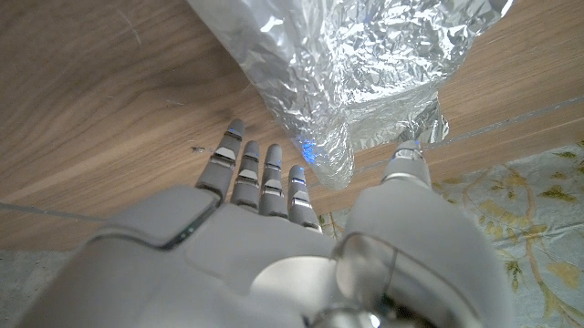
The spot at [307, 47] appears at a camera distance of 0.10 meters.
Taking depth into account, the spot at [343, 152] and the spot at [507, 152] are 0.49 meters apart.
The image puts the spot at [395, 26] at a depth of 0.15 meters.
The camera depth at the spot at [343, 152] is 0.22 meters.
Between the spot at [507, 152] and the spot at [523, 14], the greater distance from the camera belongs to the spot at [507, 152].
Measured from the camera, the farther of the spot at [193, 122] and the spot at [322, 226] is the spot at [322, 226].
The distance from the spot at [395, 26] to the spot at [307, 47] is 0.09 meters.
